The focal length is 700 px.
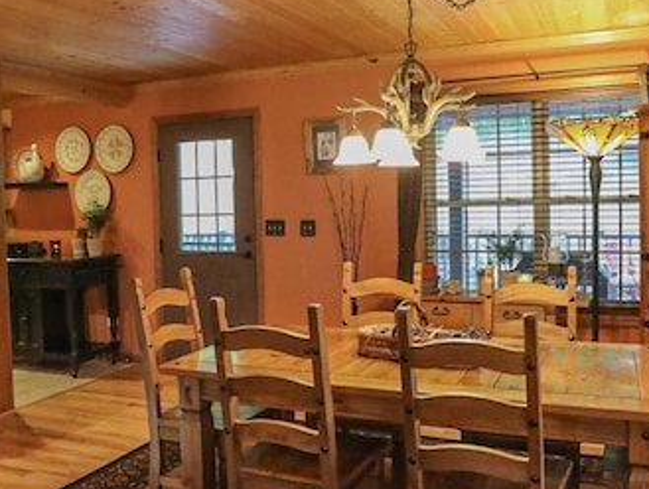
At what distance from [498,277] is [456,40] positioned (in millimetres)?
1561

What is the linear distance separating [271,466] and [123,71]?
3818mm

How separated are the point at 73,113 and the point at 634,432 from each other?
17.9ft

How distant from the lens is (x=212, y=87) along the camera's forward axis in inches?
219

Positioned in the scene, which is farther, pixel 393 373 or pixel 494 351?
pixel 393 373

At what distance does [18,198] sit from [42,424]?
9.58 feet

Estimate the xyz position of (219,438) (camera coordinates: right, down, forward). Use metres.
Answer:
(-0.43, 0.81, 2.94)

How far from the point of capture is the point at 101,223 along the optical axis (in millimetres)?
6072

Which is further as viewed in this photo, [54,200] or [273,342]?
[54,200]

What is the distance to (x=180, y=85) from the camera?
5.70 metres

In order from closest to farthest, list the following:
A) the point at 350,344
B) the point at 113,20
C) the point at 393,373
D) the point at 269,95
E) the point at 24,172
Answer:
the point at 393,373
the point at 350,344
the point at 113,20
the point at 269,95
the point at 24,172

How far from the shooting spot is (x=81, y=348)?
5.79 meters

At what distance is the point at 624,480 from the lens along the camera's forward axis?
2412 mm

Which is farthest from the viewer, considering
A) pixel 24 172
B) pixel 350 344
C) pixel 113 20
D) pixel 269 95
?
pixel 24 172

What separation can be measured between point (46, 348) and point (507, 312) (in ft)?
12.6

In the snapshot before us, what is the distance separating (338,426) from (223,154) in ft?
10.1

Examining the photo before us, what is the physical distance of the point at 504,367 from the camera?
1899 mm

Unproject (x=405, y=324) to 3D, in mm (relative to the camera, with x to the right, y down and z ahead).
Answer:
(231, 227, 2005)

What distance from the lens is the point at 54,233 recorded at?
6431 mm

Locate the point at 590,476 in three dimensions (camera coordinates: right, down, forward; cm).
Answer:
(130, 113, 344)

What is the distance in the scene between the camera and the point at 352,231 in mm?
5130

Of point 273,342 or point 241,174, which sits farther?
point 241,174

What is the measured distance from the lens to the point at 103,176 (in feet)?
20.0
